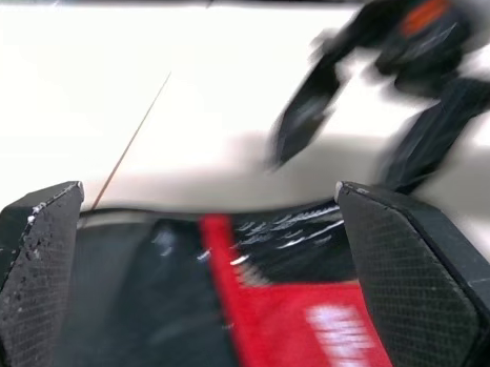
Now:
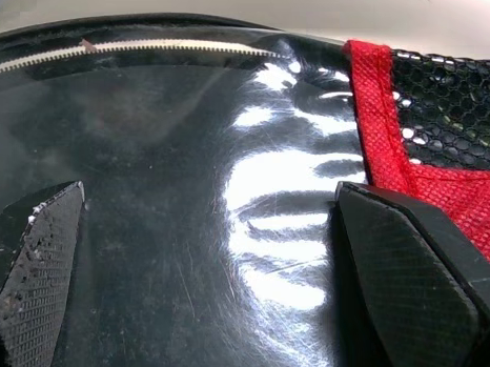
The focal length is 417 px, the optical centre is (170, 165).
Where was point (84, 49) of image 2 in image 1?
hidden
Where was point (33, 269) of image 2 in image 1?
on the gripper
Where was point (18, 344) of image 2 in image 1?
on the gripper
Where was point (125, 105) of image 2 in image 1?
hidden
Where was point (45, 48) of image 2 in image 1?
hidden
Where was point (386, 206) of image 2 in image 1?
on the gripper
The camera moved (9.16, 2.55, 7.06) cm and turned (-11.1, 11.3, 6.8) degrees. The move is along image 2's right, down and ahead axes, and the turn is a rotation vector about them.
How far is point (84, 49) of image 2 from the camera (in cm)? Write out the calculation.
Match in image 1: hidden, so can't triangulate
Estimated depth ≈ 13.3 cm
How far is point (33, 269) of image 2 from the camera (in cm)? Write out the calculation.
Match in image 1: it moves with the camera, so can't triangulate
Estimated depth ≈ 7.0 cm
